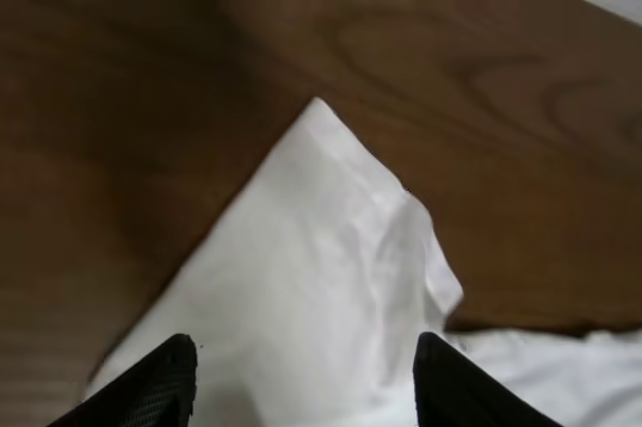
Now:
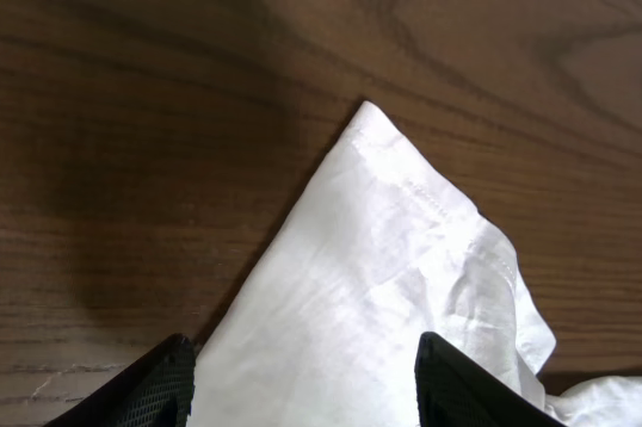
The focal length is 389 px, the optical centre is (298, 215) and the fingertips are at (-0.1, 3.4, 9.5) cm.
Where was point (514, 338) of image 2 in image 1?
[425, 281]
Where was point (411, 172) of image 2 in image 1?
[350, 153]
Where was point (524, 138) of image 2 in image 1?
[439, 134]
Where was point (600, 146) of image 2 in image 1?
[502, 143]
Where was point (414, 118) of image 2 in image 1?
[349, 111]
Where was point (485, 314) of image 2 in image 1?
[403, 263]
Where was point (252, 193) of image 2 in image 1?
[225, 157]
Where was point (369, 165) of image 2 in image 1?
[317, 144]
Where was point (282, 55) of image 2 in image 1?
[252, 62]
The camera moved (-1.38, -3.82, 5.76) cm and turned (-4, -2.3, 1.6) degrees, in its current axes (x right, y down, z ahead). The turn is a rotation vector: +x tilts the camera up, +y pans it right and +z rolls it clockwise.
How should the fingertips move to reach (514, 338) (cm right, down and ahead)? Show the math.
Same point in image 1: (425, 281)
Lens distortion: small
Corrected for the turn = (425, 281) rotated by (4, 2.3, -1.6) degrees = (443, 250)
Disparity in y = 250 − 338 = -88 px
Pixels from centre = 250 − 215 = 35 px
Depth = (focal length × move down − pixels from centre × move ahead) / disparity = (389 × (-3.82) − 35 × 5.76) / (-88) = (-1485.98 − 201.6) / (-88) = -1687.58 / (-88) = 19.2 cm
Right of the camera = (x − centre x) × depth / focal length = (514 − 298) × 19.2 / 389 = 10.7 cm
Down from the camera = (y − centre y) × depth / focal length = (338 − 215) × 19.2 / 389 = 6.1 cm
Offset = (right, down, depth) − fingertips = (10.7, 6.1, 19.2) − (-0.1, 3.4, 9.5) = (10.8, 2.7, 9.7) cm
Would closing now pinch that exact spot? no
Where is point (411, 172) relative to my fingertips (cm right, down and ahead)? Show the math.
Same point in image 1: (350, 153)
Lens distortion: small
Corrected for the turn = (350, 153) rotated by (4, 2.3, -1.6) degrees = (365, 123)
Disparity in y = 123 − 172 = -49 px
Pixels from centre = 123 − 215 = -92 px
Depth = (focal length × move down − pixels from centre × move ahead) / disparity = (389 × (-3.82) − (-92) × 5.76) / (-49) = (-1485.98 − (-529.92)) / (-49) = -956.06 / (-49) = 19.5 cm
Right of the camera = (x − centre x) × depth / focal length = (411 − 298) × 19.5 / 389 = 5.7 cm
Down from the camera = (y − centre y) × depth / focal length = (172 − 215) × 19.5 / 389 = -2.2 cm
Offset = (right, down, depth) − fingertips = (5.7, -2.2, 19.5) − (-0.1, 3.4, 9.5) = (5.8, -5.6, 10.0) cm
Would closing now pinch that exact spot? no
